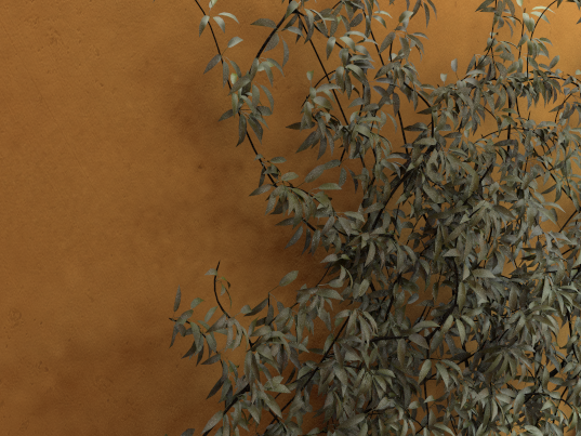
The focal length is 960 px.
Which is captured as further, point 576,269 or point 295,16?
point 576,269

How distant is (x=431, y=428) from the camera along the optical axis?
9.13 ft

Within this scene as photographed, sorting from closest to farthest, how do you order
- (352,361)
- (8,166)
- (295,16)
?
(8,166)
(295,16)
(352,361)

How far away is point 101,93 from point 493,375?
155 cm

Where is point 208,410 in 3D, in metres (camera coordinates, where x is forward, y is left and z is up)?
(2.97, 0.24, -0.58)

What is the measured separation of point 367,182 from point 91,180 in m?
0.82

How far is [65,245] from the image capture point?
2.69 m

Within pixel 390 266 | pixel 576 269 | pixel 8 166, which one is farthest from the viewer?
pixel 576 269

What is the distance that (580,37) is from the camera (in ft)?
12.2

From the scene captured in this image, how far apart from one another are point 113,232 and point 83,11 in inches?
24.4

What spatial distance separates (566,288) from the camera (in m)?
3.05

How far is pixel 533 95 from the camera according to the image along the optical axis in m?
3.27

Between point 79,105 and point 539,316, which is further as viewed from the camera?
point 539,316

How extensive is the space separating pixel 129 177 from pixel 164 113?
22cm

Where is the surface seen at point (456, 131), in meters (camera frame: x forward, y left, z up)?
(3.41, -0.60, 0.31)

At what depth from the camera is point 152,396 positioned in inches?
113

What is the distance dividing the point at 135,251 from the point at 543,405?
1.45m

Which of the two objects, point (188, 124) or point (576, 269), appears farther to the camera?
point (576, 269)

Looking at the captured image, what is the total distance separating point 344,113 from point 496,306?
80 cm

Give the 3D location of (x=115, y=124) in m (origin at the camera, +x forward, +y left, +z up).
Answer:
(2.73, 0.49, 0.26)

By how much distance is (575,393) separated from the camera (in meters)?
3.27

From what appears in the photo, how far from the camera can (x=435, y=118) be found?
2.86m

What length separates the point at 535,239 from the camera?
367cm
